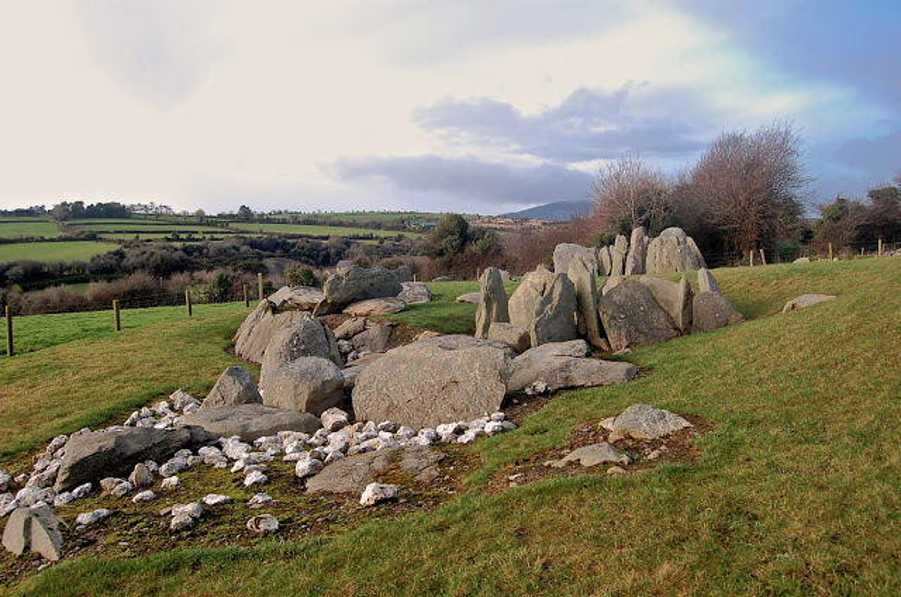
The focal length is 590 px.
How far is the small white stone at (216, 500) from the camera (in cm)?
819.5
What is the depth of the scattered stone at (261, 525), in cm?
723.4
